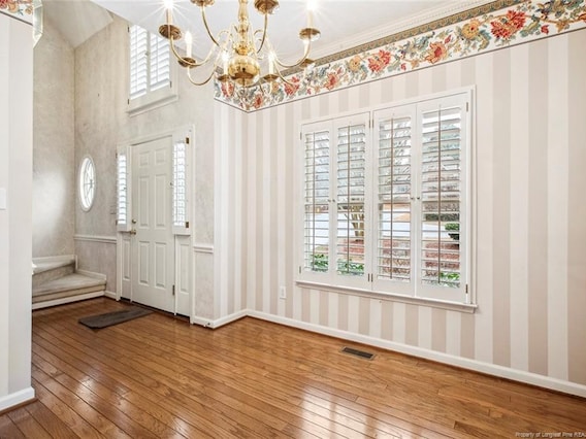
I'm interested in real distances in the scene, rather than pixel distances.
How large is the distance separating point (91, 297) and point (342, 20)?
4.77m

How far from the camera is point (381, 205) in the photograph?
272 centimetres

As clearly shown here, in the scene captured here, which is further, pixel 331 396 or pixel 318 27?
pixel 318 27

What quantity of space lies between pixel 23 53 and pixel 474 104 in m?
3.13

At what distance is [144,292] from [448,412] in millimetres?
3651

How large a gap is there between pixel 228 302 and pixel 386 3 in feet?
10.5

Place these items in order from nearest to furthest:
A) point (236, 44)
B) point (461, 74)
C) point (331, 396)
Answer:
point (236, 44)
point (331, 396)
point (461, 74)

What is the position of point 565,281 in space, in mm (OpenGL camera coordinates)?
(1848, -422, -2055)

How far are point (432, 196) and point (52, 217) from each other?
576 centimetres

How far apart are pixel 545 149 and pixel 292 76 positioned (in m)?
2.37

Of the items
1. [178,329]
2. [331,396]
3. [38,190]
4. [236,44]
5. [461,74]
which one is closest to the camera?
[236,44]

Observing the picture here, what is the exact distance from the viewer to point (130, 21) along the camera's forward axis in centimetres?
263

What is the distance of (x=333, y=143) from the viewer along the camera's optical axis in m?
2.99

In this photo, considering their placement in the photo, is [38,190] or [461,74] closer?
[461,74]

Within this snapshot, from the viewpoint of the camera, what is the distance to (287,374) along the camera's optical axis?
2.33 metres

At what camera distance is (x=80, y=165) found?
5.22 meters

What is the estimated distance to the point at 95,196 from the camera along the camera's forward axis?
4896mm

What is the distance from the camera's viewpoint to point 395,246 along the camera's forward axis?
2639mm

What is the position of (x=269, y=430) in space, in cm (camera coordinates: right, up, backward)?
(-13, -117, -171)

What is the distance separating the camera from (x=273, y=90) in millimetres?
3453

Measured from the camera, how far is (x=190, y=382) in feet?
7.24

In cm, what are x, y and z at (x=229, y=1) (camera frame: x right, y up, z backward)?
(-49, 170, -239)
